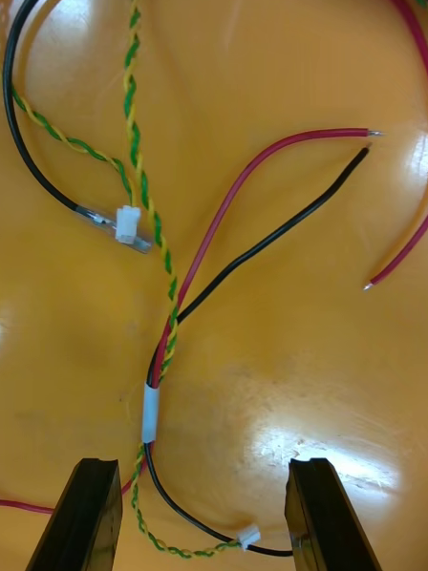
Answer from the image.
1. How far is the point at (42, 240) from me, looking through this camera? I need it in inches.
4.1
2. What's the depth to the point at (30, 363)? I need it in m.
0.120
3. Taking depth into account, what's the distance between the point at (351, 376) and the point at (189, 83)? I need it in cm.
9.8
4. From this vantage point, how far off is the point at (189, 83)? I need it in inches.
3.6
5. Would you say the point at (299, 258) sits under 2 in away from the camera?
no
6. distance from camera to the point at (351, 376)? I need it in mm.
121
